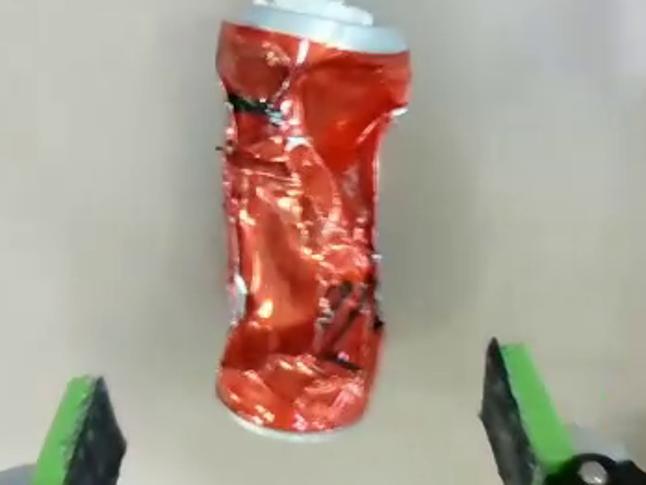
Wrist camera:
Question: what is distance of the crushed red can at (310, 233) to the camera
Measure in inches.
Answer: Measured from the camera, the crushed red can at (310, 233) is 7.2 inches away.

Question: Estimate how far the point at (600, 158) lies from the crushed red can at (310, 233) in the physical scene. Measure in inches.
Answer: The segment joining the crushed red can at (310, 233) and the point at (600, 158) has a length of 4.1 inches.

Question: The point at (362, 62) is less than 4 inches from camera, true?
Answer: no

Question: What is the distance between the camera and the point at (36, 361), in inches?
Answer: The range from the camera to the point at (36, 361) is 10.0 inches.

